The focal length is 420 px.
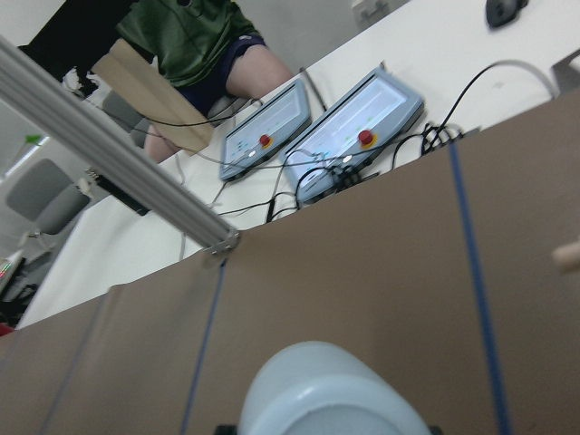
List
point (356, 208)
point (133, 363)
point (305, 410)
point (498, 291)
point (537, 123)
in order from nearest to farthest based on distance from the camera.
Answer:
point (305, 410) → point (498, 291) → point (537, 123) → point (356, 208) → point (133, 363)

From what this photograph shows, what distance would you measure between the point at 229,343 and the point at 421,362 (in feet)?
0.84

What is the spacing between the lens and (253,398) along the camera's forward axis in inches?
7.13

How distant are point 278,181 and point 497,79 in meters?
0.45

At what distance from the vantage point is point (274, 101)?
1.06m

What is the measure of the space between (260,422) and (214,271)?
0.49 metres

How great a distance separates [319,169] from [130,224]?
1.874 feet

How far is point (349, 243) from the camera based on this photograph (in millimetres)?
510

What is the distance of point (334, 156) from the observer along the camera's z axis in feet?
2.62

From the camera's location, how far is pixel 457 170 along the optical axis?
464 millimetres

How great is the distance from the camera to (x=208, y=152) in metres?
1.14

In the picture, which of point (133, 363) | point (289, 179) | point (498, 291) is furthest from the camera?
point (289, 179)

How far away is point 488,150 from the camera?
0.45m

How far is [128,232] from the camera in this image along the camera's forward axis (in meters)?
1.08

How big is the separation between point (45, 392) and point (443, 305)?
1.826 feet

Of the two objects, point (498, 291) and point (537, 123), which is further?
point (537, 123)

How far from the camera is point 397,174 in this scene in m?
0.52

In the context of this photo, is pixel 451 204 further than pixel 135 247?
No

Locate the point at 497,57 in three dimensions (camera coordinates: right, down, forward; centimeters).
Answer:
(36.1, -27.8, 73.4)

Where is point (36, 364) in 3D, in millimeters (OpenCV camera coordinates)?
(-392, 229, 644)

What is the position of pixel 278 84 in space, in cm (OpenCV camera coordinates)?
(-3.4, -35.7, 114.0)

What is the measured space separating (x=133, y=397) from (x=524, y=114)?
568 mm
